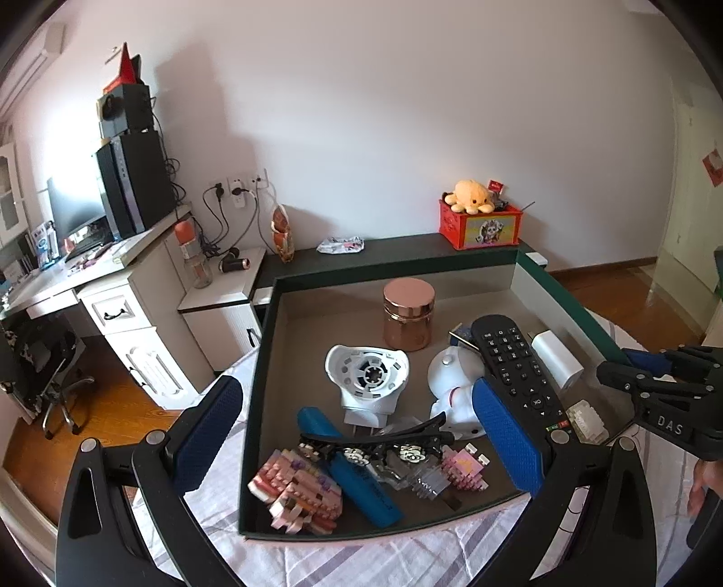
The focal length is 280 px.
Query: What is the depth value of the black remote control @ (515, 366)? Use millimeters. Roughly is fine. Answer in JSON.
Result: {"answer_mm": 181}
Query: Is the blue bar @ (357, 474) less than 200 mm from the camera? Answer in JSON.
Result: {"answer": true}
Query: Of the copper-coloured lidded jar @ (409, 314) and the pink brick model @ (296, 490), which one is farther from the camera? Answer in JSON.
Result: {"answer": "copper-coloured lidded jar"}
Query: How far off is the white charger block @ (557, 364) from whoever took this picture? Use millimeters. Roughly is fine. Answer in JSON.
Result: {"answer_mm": 166}
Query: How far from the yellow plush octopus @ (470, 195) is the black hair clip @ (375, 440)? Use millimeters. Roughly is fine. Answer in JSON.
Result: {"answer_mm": 1044}
